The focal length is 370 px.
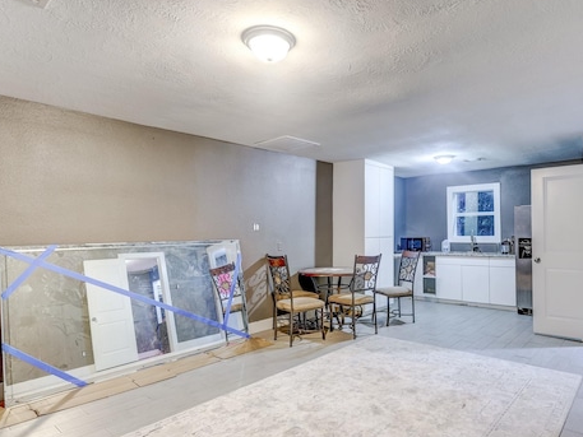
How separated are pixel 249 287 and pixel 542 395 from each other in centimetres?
338

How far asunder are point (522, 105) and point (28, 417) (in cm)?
465

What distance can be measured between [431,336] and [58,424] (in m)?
3.72

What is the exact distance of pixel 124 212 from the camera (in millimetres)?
3961

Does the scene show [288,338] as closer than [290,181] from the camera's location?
Yes

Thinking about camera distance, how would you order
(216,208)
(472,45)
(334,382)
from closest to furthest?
1. (472,45)
2. (334,382)
3. (216,208)

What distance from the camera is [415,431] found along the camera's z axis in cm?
228

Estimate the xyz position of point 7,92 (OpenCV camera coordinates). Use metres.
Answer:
(-2.22, -0.99, 3.23)

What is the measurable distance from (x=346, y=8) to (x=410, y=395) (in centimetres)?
269

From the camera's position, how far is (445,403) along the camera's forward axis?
263 centimetres

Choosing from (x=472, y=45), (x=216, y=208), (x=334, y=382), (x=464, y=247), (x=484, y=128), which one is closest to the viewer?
(x=472, y=45)

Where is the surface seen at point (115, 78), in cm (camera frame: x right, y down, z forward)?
(-126, -101, 289)

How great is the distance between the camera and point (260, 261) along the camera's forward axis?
5.07 meters

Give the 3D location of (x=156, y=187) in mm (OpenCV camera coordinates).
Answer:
(-1430, -321, 4193)

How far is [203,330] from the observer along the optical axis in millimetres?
4204

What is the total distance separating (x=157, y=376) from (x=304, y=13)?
126 inches

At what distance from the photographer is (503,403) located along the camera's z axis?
2587 mm

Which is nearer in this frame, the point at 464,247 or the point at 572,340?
the point at 572,340

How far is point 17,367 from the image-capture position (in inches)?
123

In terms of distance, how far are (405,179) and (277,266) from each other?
403 cm

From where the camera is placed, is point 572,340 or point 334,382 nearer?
point 334,382

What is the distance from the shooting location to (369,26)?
2.06m

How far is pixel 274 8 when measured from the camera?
6.35 feet
